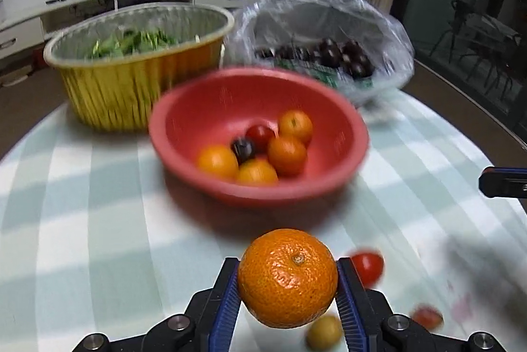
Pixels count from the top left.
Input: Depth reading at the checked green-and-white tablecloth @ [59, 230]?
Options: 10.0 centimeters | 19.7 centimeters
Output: 19.7 centimeters
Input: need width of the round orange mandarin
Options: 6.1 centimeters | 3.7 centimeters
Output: 3.7 centimeters
